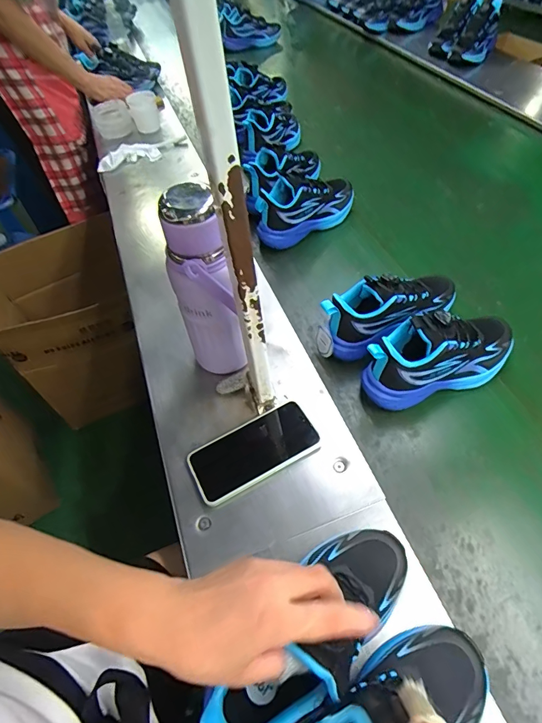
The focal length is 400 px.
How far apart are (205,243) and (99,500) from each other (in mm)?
1178

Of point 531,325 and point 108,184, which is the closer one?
point 531,325

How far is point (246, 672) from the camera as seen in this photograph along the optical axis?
0.263 meters

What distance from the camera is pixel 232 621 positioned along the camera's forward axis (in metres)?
0.260

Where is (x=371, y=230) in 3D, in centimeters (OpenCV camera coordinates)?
(19.9, -25.7, 79.6)

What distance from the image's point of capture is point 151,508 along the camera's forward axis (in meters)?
1.332

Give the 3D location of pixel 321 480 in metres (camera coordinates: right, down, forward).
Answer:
(0.062, 0.144, 0.490)

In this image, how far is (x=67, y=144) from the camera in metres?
1.105

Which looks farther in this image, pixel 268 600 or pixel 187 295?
pixel 187 295

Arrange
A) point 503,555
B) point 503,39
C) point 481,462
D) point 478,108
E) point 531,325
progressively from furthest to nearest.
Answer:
point 503,39 > point 478,108 > point 531,325 > point 481,462 > point 503,555

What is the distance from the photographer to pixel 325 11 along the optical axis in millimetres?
1884

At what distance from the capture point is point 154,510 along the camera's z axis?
1.332 m

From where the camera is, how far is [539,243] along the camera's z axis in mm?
793

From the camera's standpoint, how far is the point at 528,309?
0.665 m

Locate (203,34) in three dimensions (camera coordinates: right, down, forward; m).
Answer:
(-0.039, -0.188, 0.233)

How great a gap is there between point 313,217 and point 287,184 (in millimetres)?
79

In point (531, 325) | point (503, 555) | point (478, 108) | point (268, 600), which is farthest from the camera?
point (478, 108)

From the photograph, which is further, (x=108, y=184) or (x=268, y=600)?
(x=108, y=184)

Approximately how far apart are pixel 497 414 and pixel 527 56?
235.9 cm

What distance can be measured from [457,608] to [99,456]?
123.4cm

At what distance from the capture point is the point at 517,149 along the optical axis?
1.007 meters

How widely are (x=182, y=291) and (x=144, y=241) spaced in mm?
400

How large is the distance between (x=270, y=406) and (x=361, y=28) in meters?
1.817
